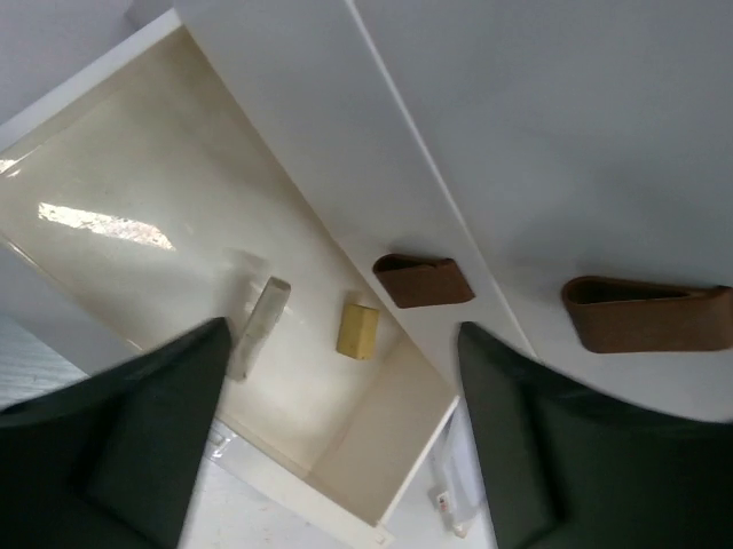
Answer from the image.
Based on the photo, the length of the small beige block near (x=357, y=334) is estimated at 3.2 cm.
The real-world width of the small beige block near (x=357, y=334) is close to 2.3 cm.
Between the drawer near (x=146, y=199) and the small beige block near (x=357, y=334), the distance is 14.1 cm.
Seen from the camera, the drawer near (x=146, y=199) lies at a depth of 21.9 cm.
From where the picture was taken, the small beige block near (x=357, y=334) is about 27.9 cm away.
